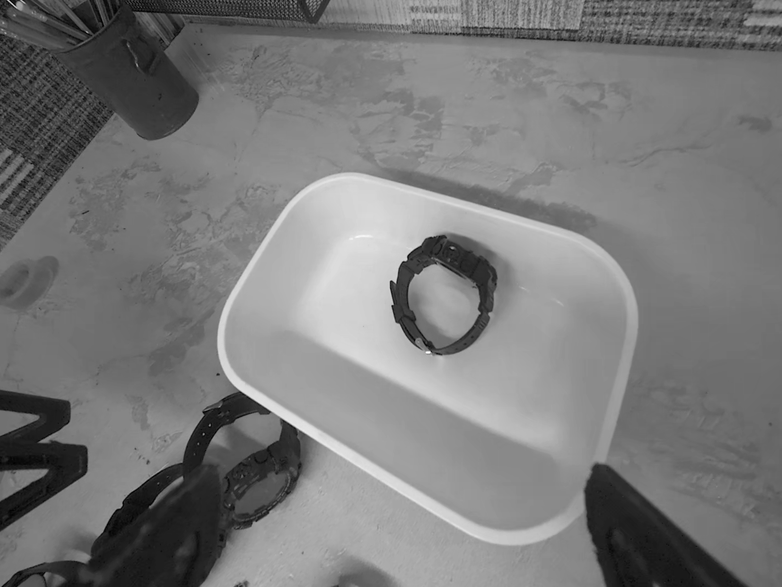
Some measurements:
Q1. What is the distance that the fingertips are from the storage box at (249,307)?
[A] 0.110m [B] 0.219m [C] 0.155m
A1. B

